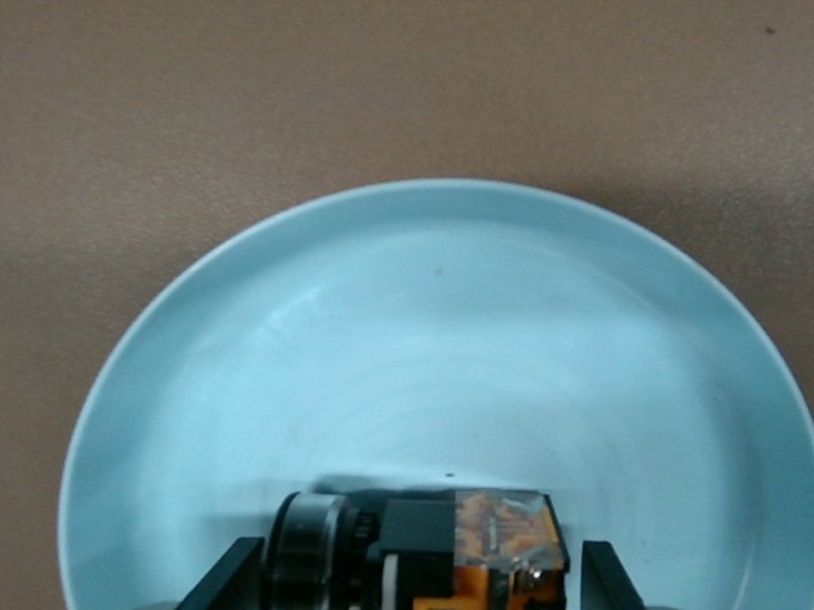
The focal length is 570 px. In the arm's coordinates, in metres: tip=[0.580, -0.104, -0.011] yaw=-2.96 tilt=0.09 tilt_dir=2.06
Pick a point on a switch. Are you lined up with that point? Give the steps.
Switch: at (427, 579)
Where the gripper would land: (423, 575)
Gap right in the image ~ 0.002 m
Gap up in the image ~ 0.022 m
Image right, in the arm's axes = (cos(yaw), sin(yaw)) = (cos(-2.96), sin(-2.96)) = (-0.984, -0.181)
Image up, in the arm's axes = (-sin(yaw), cos(yaw)) = (0.181, -0.984)
Move = gap right * image right + gap up * image up = 0.002 * (-0.984, -0.181) + 0.022 * (0.181, -0.984) = (0.002, -0.022) m
Target = tip + move = (0.580, -0.104) + (0.002, -0.022) = (0.582, -0.126) m
Length of the move = sqrt(0.002**2 + (-0.022)**2) = 0.022 m
Lined up (within 0.02 m)? 0.022 >= 0.02, so no
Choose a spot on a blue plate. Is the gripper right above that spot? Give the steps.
Blue plate: at (439, 354)
Where the gripper would land: (423, 575)
Gap right in the image ~ 0.005 m
Gap up in the image ~ 0.066 m
Image right, in the arm's axes = (cos(yaw), sin(yaw)) = (cos(-2.96), sin(-2.96)) = (-0.984, -0.181)
Image up, in the arm's axes = (-sin(yaw), cos(yaw)) = (0.181, -0.984)
Move = gap right * image right + gap up * image up = 0.005 * (-0.984, -0.181) + 0.066 * (0.181, -0.984) = (0.007, -0.066) m
Target = tip + move = (0.580, -0.104) + (0.007, -0.066) = (0.587, -0.170) m
Length of the move = sqrt(0.007**2 + (-0.066)**2) = 0.066 m
Lined up (within 0.02 m)? 0.066 >= 0.02, so no
